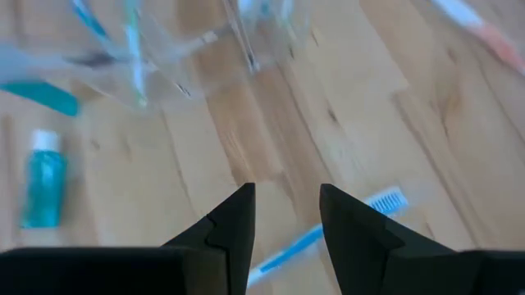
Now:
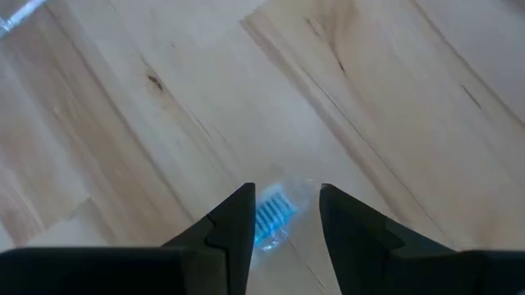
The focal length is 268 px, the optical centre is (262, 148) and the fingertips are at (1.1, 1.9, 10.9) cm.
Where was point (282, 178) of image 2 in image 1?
[399, 184]
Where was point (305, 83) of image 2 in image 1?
[421, 136]
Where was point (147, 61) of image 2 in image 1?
[329, 103]
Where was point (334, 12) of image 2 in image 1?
[448, 97]
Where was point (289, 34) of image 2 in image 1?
[417, 108]
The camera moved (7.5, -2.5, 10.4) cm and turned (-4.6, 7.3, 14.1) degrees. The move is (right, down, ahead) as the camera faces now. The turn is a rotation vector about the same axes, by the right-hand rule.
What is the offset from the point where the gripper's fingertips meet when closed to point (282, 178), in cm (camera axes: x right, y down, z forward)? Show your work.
Match in image 1: (399, 184)
Lens distortion: small
With the camera's turn undone = (399, 184) rotated by (4.6, -7.3, -14.1) degrees = (360, 133)
Shift in x = 360 - 282 = 78 px
Pixels from centre = 360 - 262 = 98 px
Depth = (focal length * move right - pixels from centre * move ahead) / shift = (268 * 7.5 - 98 * 10.4) / 78 = (2010 - 1019.2) / 78 = 990.8 / 78 = 12.7 cm
Right of the camera = (x - centre x) * depth / focal length = (282 - 262) * 12.7 / 268 = 0.9 cm
Down from the camera = (y - centre y) * depth / focal length = (178 - 148) * 12.7 / 268 = 1.4 cm
Offset = (right, down, depth) - fingertips = (0.9, 1.4, 12.7) - (1.1, 1.9, 10.9) = (-0.2, -0.5, 1.8) cm
Would the fingertips close on that exact spot? no
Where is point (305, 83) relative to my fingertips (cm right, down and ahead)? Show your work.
Match in image 1: (421, 136)
Lens distortion: small
With the camera's turn undone = (421, 136) rotated by (4.6, -7.3, -14.1) degrees = (370, 83)
Shift in x = 370 - 305 = 65 px
Pixels from centre = 370 - 262 = 108 px
Depth = (focal length * move right - pixels from centre * move ahead) / shift = (268 * 7.5 - 108 * 10.4) / 65 = (2010 - 1123.2) / 65 = 886.8 / 65 = 13.6 cm
Right of the camera = (x - centre x) * depth / focal length = (305 - 262) * 13.6 / 268 = 2.2 cm
Down from the camera = (y - centre y) * depth / focal length = (83 - 148) * 13.6 / 268 = -3.3 cm
Offset = (right, down, depth) - fingertips = (2.2, -3.3, 13.6) - (1.1, 1.9, 10.9) = (1.1, -5.2, 2.7) cm
Would the fingertips close on that exact spot? no
